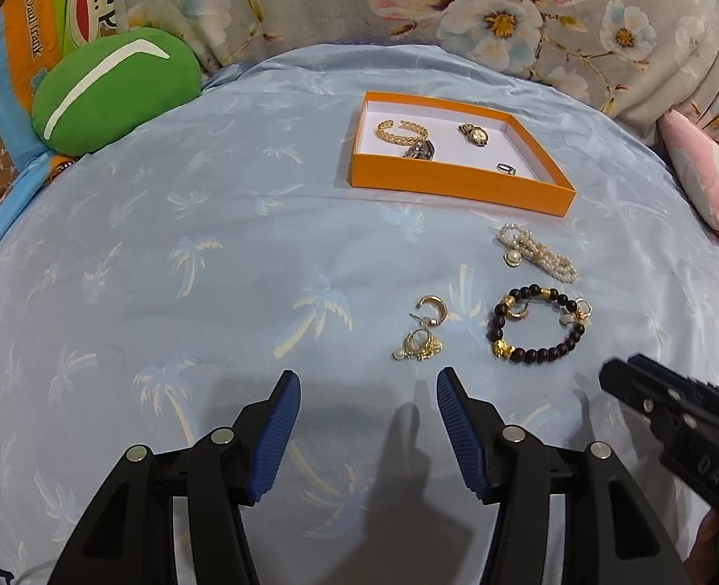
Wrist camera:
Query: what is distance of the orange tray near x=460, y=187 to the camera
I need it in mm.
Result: Close to 239 mm.
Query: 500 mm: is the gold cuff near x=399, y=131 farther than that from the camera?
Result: no
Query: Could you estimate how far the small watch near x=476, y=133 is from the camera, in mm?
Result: I'd estimate 321 mm.
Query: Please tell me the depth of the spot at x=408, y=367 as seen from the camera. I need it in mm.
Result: Approximately 150 mm.
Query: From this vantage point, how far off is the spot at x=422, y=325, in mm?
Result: The spot at x=422, y=325 sits about 165 mm away.
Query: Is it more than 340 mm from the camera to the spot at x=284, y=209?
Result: no
